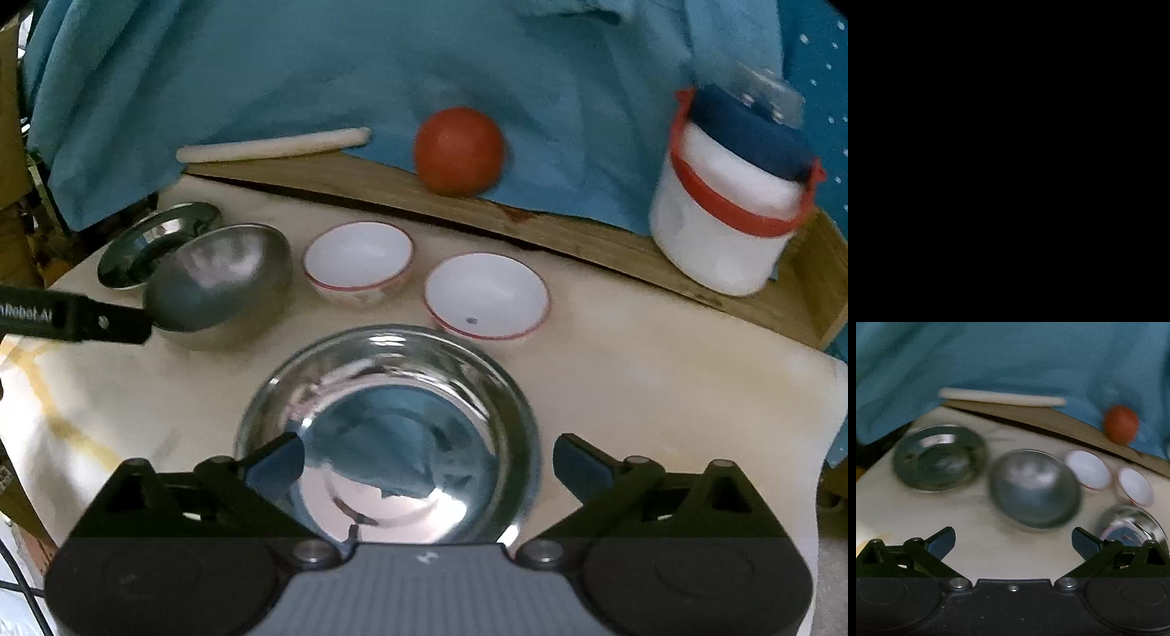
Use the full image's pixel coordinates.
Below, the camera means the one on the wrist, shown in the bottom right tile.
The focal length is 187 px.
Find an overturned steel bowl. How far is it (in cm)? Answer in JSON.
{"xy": [1035, 488], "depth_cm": 24.9}
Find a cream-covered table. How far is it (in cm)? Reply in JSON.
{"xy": [972, 524], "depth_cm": 21.3}
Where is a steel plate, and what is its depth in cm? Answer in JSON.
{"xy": [940, 457], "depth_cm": 26.9}
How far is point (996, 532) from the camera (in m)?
0.213
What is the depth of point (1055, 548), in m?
0.214
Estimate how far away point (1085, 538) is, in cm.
11.5
